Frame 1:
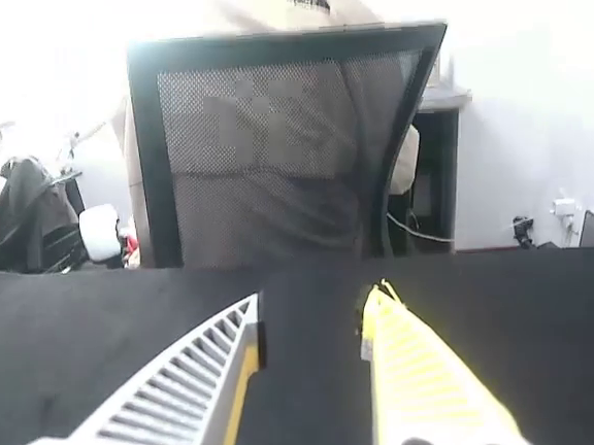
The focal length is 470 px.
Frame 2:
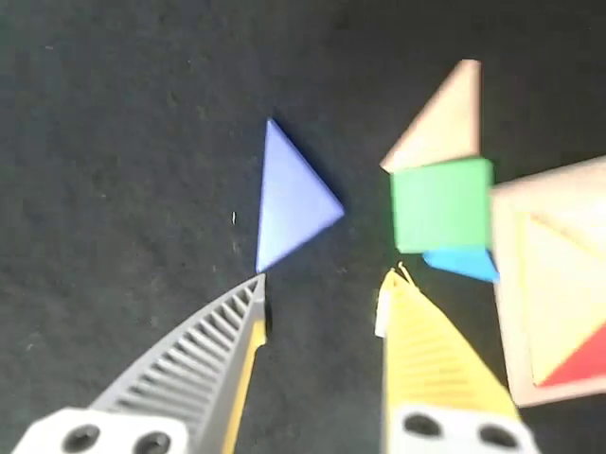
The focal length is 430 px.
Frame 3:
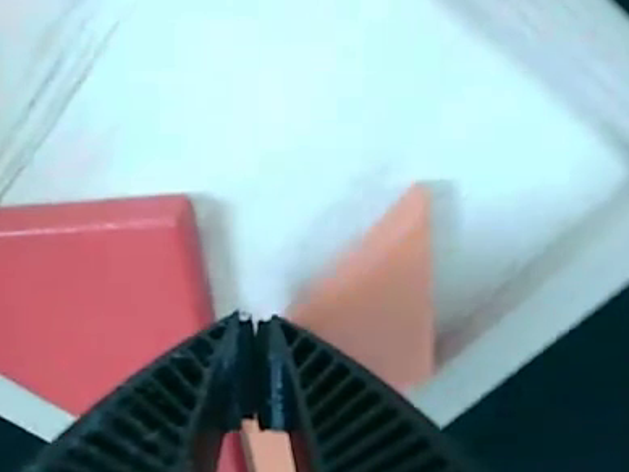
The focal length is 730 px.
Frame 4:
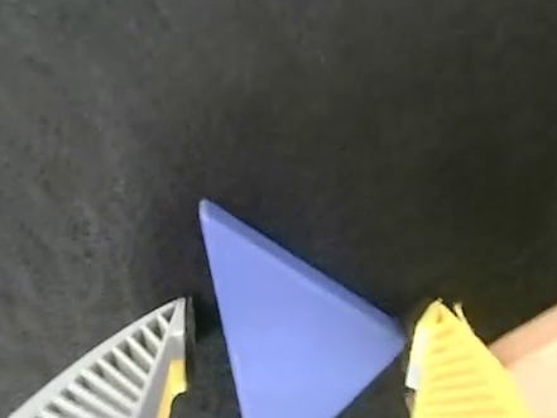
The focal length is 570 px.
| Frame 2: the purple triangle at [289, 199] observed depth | 179 mm |
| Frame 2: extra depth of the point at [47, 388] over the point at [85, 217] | 45 mm |
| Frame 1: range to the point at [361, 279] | 439 mm |
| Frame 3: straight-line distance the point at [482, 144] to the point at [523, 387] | 55 mm |
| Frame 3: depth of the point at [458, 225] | 130 mm |
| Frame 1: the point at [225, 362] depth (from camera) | 98 mm |
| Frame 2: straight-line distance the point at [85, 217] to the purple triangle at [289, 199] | 87 mm |
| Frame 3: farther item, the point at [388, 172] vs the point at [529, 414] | The point at [529, 414] |
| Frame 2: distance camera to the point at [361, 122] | 164 mm |
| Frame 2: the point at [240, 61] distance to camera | 155 mm |
